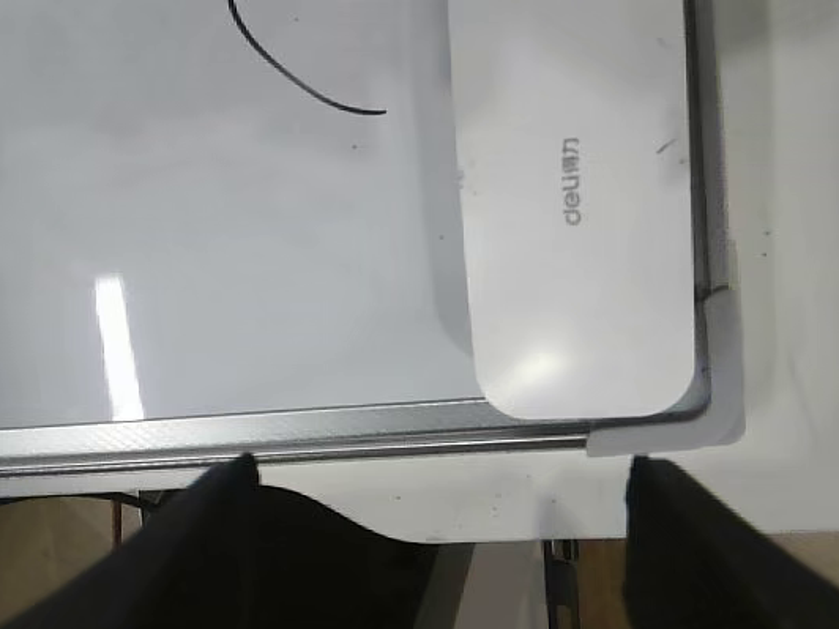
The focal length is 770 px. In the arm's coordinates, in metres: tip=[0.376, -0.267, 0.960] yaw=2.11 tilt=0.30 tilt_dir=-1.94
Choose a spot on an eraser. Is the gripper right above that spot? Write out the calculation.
Eraser: pixel (574, 189)
Where the gripper would land: (495, 371)
Offset right in the picture ≈ 0.021 m
Offset up in the picture ≈ 0.050 m
Picture right, in the arm's axes = (cos(yaw), sin(yaw)) = (cos(2.11), sin(2.11)) = (-0.513, 0.858)
Picture up, in the arm's axes = (-sin(yaw), cos(yaw)) = (-0.858, -0.513)
Move = offset right × picture right + offset up × picture up = 0.021 × (-0.513, 0.858) + 0.050 × (-0.858, -0.513) = (-0.054, -0.008) m
Goal = tip + move = (0.376, -0.267) + (-0.054, -0.008) = (0.322, -0.275) m
Distance to move = √((-0.054)² + (-0.008)²) = 0.055 m
Lined up (within 0.02 m)? 0.055 ≥ 0.02, so no
